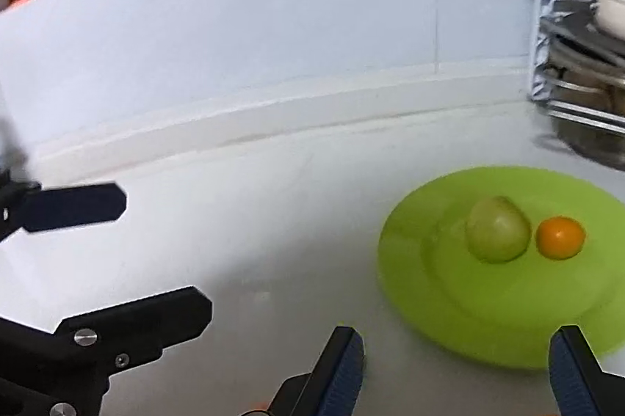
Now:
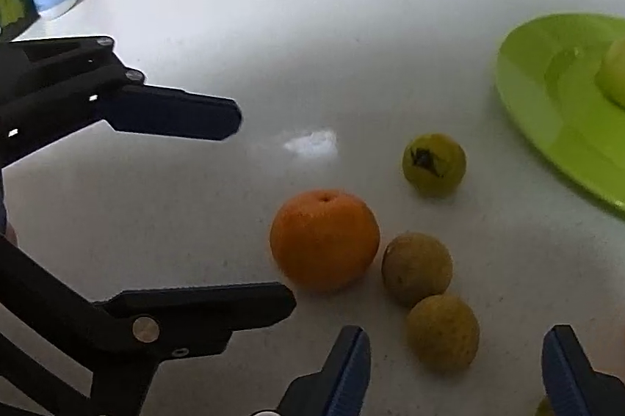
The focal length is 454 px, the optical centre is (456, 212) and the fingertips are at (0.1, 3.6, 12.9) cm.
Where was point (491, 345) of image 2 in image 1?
out of view
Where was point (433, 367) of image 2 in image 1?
out of view
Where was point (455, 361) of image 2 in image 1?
out of view
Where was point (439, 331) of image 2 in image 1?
out of view
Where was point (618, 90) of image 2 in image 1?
[482, 251]
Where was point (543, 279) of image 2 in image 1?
out of view
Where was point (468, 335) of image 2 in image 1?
out of view
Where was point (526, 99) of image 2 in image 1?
[405, 285]
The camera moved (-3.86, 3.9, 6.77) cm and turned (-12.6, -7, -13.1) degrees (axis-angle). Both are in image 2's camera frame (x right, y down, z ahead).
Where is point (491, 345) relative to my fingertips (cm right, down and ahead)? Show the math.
In image 1: out of view, so can't triangulate
Estimated depth ≈ 17.0 cm
Right of the camera = (x − centre x) × depth / focal length = (491 − 456) × 17.0 / 454 = 1.3 cm
Down from the camera = (y − centre y) × depth / focal length = (345 − 212) × 17.0 / 454 = 5.0 cm
From the fingertips = (right, down, depth) − fingertips = (1.3, 5.0, 17.0) − (0.1, 3.6, 12.9) = (1.2, 1.4, 4.1) cm
Is that point where the fingertips would close? no
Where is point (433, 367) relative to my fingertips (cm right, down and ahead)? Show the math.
In image 1: out of view, so can't triangulate
Estimated depth ≈ 15.5 cm
Right of the camera ≈ -0.8 cm
Down from the camera ≈ 5.5 cm
From the fingertips = (right, down, depth) − fingertips = (-0.8, 5.5, 15.5) − (0.1, 3.6, 12.9) = (-0.9, 1.9, 2.6) cm
Is that point where the fingertips would close? no
